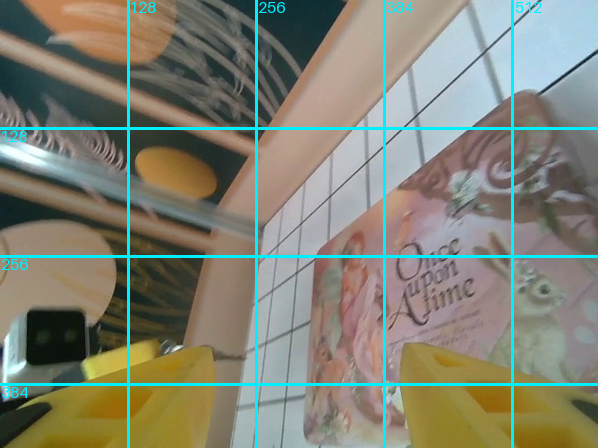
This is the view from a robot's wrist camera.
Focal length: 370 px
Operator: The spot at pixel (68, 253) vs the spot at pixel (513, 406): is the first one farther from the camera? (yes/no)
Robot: Yes.
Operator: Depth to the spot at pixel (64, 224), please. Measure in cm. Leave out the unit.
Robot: 75.4
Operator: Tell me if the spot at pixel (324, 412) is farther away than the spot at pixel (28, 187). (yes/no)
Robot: No.
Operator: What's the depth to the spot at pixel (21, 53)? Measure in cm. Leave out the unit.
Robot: 58.1
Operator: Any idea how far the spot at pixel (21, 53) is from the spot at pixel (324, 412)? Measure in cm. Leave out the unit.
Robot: 69.0
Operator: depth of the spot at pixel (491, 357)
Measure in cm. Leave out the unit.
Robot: 17.6
